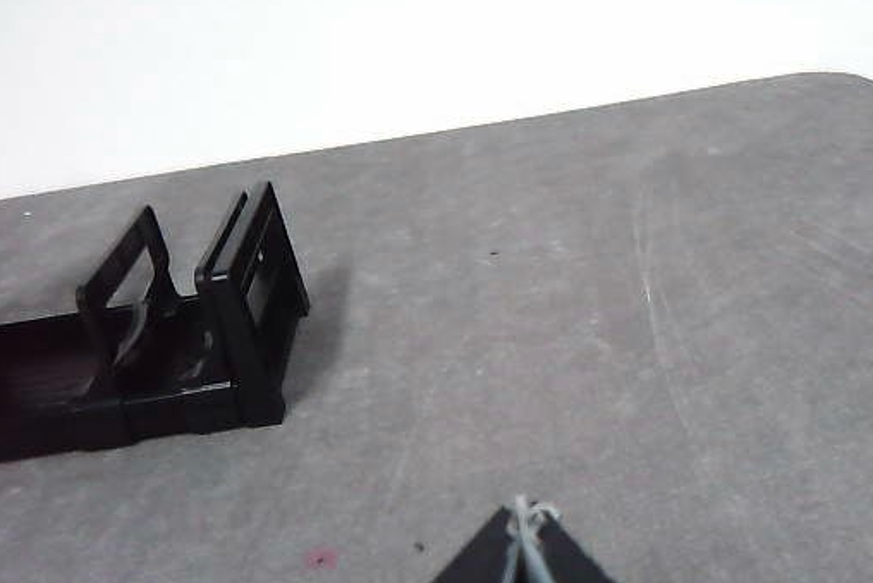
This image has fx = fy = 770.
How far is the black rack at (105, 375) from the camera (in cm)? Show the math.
Actual size: about 9.5 cm
Edge pixels: (117, 241), (145, 437)
Size in pixels = sqrt((145 - 117)^2 + (437 - 241)^2) = 198 px
Depth = focal length * actual size / size in pixels = 770 * 9.5 / 198 = 36.9 cm
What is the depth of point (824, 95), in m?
0.684
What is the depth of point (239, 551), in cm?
29.7
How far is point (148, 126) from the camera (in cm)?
68.2
